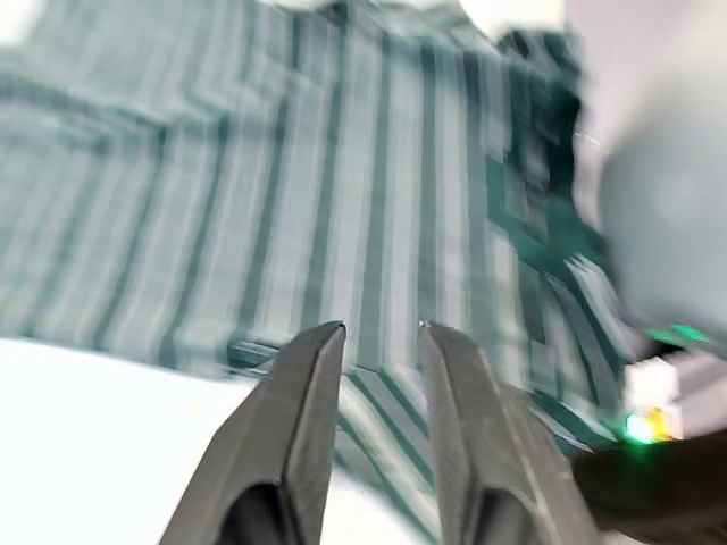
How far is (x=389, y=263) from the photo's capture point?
233 mm

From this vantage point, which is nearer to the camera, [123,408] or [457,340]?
[457,340]

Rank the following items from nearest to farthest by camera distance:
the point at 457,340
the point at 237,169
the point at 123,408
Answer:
the point at 457,340
the point at 123,408
the point at 237,169

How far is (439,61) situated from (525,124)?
0.306 feet

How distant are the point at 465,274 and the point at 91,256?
0.237 metres

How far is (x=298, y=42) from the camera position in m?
0.284

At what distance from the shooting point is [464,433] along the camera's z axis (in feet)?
0.194

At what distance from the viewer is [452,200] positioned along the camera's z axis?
0.847 feet

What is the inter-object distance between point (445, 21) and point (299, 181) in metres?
0.221

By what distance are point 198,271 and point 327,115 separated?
15.5cm

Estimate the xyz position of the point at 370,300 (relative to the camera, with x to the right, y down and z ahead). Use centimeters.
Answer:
(0.0, 0.3, 22.3)

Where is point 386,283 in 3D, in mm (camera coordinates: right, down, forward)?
(10, -8, 228)

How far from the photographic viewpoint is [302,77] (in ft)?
0.899

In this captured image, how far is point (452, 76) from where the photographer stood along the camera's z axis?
298mm

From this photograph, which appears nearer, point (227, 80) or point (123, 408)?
point (123, 408)

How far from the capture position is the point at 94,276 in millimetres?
205

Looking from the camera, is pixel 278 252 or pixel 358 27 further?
pixel 358 27

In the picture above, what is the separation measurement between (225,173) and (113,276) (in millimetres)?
96

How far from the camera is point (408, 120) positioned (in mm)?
276

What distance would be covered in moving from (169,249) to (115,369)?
7.6 centimetres

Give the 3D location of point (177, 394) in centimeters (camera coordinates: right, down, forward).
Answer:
(-10.8, 5.5, 19.2)

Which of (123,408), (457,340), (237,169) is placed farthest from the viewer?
(237,169)

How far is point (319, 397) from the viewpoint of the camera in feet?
0.232
